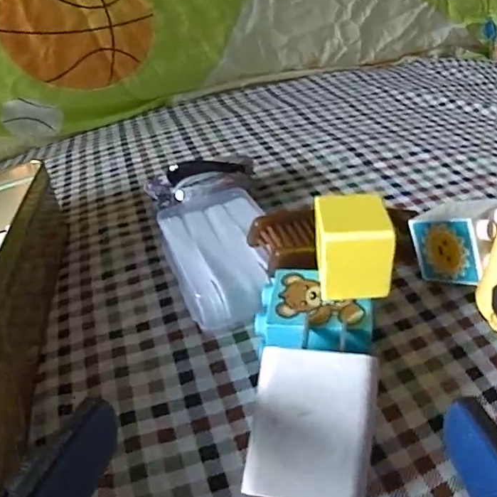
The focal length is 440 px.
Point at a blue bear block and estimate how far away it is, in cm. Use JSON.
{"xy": [313, 316], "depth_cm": 15.2}
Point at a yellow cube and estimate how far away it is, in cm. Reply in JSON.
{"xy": [354, 255], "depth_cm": 14.3}
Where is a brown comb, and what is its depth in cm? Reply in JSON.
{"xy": [281, 234], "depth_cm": 17.8}
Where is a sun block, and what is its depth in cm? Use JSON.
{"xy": [449, 248], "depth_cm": 18.8}
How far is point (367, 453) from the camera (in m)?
0.117
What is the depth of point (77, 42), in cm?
33.6
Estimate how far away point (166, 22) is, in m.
0.367
